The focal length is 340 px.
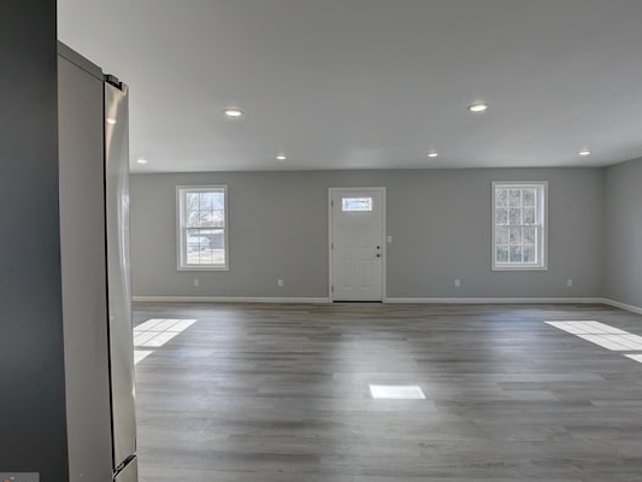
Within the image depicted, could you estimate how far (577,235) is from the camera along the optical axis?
579cm

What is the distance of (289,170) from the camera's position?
20.4 feet

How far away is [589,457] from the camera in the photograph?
183 centimetres

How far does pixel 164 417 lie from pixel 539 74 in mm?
3560

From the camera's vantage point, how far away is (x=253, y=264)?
21.0ft

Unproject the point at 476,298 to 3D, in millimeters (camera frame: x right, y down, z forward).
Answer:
(2811, 1032, 5938)

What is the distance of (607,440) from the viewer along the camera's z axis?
196 cm

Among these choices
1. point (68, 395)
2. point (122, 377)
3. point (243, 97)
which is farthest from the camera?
point (243, 97)

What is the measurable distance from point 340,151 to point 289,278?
2682 millimetres

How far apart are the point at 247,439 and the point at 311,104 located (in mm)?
2570

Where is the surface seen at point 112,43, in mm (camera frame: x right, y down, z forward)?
(-1209, -1150, 2065)

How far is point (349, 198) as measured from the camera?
6.23 metres

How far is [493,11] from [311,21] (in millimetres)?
926

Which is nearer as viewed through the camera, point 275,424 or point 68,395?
point 68,395

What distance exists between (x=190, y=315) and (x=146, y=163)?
2530 mm

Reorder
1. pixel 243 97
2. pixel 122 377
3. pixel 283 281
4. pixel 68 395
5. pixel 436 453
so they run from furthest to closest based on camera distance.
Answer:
pixel 283 281 > pixel 243 97 > pixel 436 453 > pixel 122 377 > pixel 68 395

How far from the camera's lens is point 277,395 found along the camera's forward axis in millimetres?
2671

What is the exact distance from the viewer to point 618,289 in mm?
5448

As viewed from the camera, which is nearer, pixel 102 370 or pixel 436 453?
pixel 102 370

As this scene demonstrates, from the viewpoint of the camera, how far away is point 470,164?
5.58 m

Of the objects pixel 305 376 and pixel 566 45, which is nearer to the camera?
pixel 566 45

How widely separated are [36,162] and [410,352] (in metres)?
3.51

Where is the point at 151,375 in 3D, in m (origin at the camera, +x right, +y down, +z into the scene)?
(-1.52, 1.21, 3.14)
